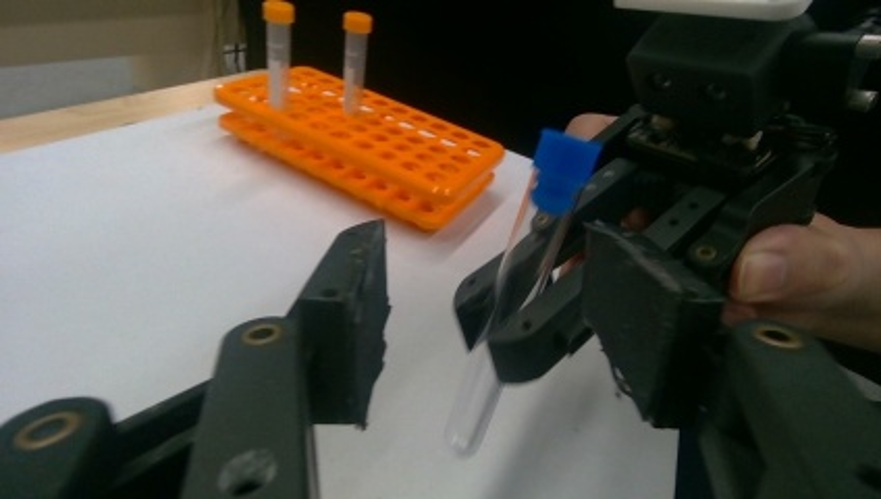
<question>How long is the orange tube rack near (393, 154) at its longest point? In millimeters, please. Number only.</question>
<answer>246</answer>
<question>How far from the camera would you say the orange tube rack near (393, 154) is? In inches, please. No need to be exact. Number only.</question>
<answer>14</answer>
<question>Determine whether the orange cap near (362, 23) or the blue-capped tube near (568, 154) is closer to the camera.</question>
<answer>blue-capped tube</answer>
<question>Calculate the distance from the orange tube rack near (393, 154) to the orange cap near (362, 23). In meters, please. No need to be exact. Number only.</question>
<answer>0.10</answer>
